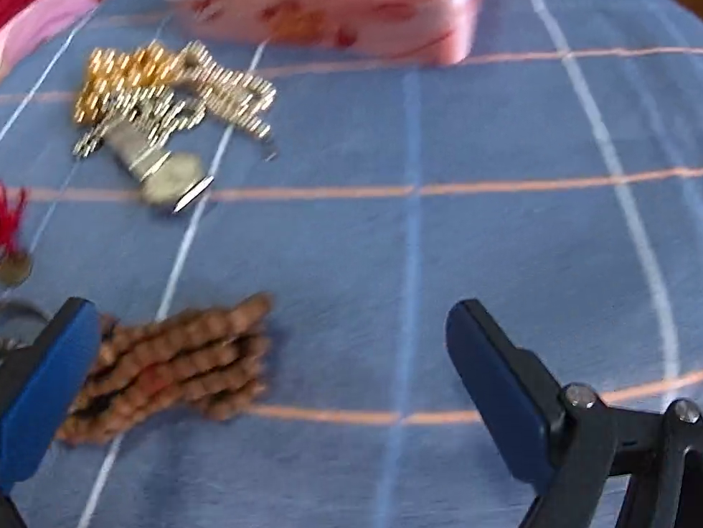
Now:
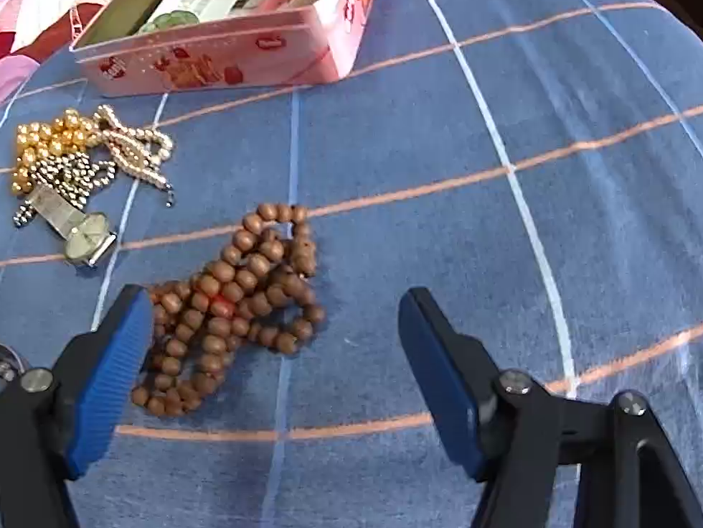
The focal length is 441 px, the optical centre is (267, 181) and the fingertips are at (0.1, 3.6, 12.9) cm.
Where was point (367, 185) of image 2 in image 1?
[484, 171]
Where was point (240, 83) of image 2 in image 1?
[349, 47]
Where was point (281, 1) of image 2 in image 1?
out of view
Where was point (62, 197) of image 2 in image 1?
[137, 134]
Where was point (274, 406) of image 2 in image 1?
[392, 387]
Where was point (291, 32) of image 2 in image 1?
[417, 6]
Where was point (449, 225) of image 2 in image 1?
[564, 222]
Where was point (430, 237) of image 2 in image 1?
[547, 231]
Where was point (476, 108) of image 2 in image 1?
[585, 117]
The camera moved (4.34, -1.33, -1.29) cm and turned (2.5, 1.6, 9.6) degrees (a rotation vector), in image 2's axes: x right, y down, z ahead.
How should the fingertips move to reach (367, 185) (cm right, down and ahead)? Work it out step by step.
In image 1: (484, 171)
Lens distortion: too large to triangulate
Estimated depth: about 18.1 cm
Right of the camera = (x - centre x) * depth / focal length = (367 - 267) * 18.1 / 441 = 4.1 cm
Down from the camera = (y - centre y) * depth / focal length = (185 - 181) * 18.1 / 441 = 0.2 cm
From the fingertips = (right, down, depth) - fingertips = (4.1, 0.2, 18.1) - (0.1, 3.6, 12.9) = (4.0, -3.4, 5.2) cm
Between the fingers? no
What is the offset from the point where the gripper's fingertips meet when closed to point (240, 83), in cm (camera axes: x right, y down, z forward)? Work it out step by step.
In image 1: (349, 47)
Lens distortion: small
With the camera's turn undone = (349, 47) rotated by (-2.5, -1.6, -9.6) degrees = (314, 58)
Disparity in x = 314 - 240 = 74 px
Pixels from centre = 314 - 267 = 47 px
Depth = (focal length * move right - pixels from centre * move ahead) / disparity = (441 * 4.34 - 47 * (-1.29)) / 74 = (1913.94 - (-60.63)) / 74 = 1974.57 / 74 = 26.7 cm
Right of the camera = (x - centre x) * depth / focal length = (240 - 267) * 26.7 / 441 = -1.6 cm
Down from the camera = (y - centre y) * depth / focal length = (83 - 181) * 26.7 / 441 = -5.9 cm
From the fingertips = (right, down, depth) - fingertips = (-1.6, -5.9, 26.7) - (0.1, 3.6, 12.9) = (-1.7, -9.5, 13.8) cm
Between the fingers? no
